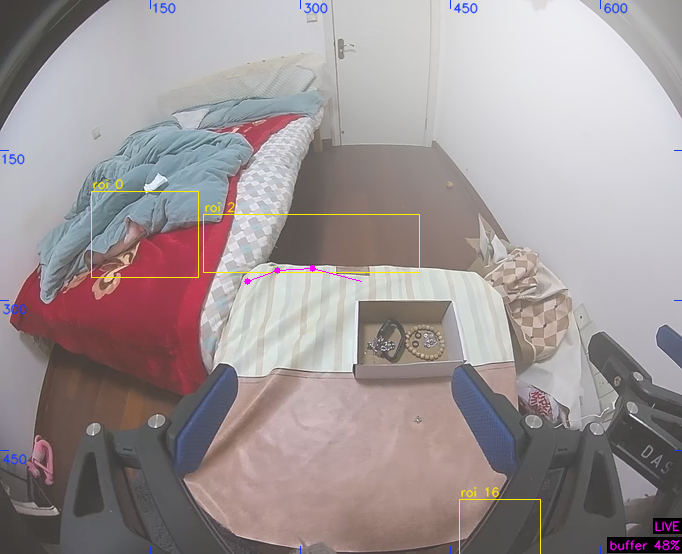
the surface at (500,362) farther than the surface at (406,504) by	137 mm.
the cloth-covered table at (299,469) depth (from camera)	337 mm.
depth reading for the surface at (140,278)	524 mm.
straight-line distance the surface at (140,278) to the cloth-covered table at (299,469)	579 mm.
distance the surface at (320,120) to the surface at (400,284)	1543 mm.
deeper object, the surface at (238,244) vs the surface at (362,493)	The surface at (238,244).
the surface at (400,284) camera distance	556 mm.
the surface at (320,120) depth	1537 mm.
